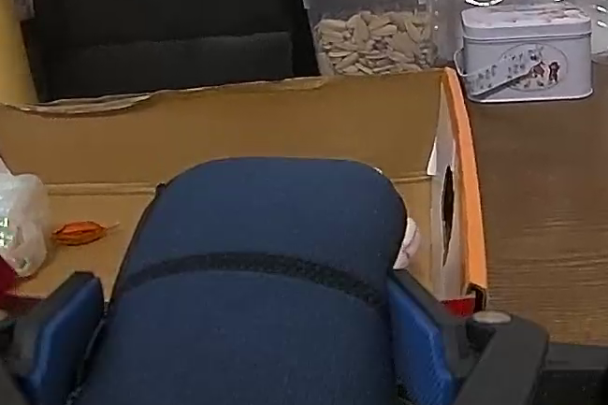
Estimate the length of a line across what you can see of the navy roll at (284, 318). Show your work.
Actual size ≈ 4.9 cm
Edge pixels: (107, 316), (391, 320)
Apparent size = √((391 − 107)² + (320 − 316)²) = 284 px
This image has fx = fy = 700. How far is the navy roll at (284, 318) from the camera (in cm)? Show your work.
Depth = focal length × actual size ÷ apparent size = 700 × 4.9 ÷ 284 = 12.1 cm
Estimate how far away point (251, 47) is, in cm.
58.9
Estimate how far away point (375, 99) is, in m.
0.401
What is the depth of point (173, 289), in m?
0.115
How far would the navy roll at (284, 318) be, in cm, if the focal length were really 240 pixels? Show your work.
Depth = focal length × actual size ÷ apparent size = 240 × 4.9 ÷ 284 = 4.1 cm
